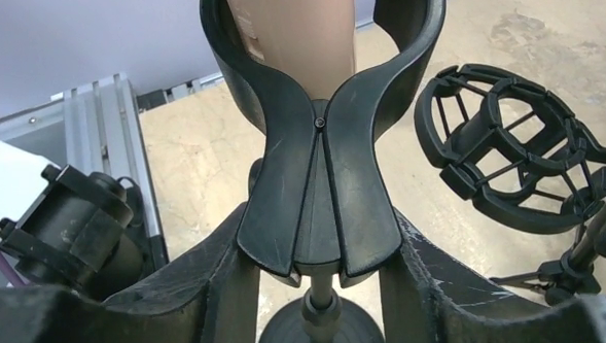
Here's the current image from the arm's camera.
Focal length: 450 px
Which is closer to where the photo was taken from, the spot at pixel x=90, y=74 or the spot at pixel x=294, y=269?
The spot at pixel x=294, y=269
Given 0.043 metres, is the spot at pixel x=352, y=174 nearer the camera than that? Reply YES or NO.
NO
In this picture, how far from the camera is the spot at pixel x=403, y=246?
0.102 metres
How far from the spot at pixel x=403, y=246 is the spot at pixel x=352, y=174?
0.021 metres
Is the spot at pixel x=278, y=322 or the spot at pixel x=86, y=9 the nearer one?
The spot at pixel x=278, y=322
